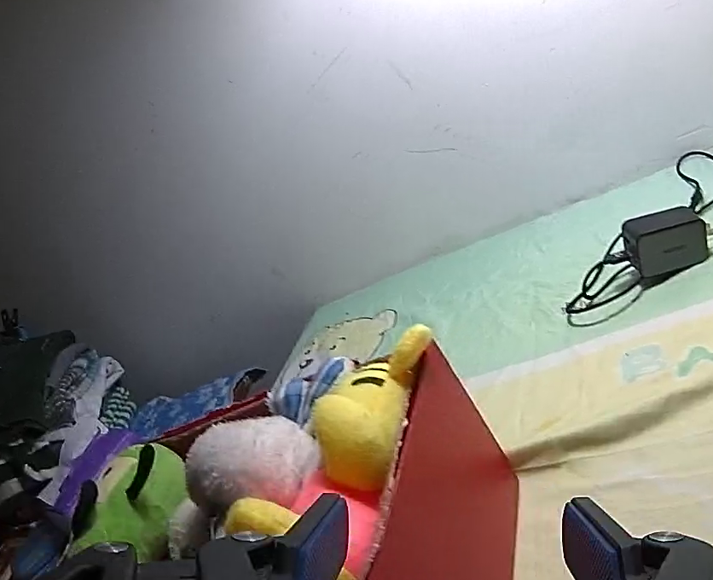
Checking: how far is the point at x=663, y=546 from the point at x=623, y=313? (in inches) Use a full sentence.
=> The Euclidean distance from the point at x=663, y=546 to the point at x=623, y=313 measures 17.1 in.
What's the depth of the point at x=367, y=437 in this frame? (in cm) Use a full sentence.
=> The point at x=367, y=437 lies at roughly 27.5 cm from the camera.
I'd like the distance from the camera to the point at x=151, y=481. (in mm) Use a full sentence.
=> Relative to the camera, the point at x=151, y=481 sits at a depth of 390 mm.
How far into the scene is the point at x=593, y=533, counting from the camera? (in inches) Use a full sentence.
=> The distance between the lens and the point at x=593, y=533 is 4.1 in.
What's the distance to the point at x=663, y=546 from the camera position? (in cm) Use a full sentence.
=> The range from the camera to the point at x=663, y=546 is 8.4 cm.
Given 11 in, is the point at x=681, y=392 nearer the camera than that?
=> No.
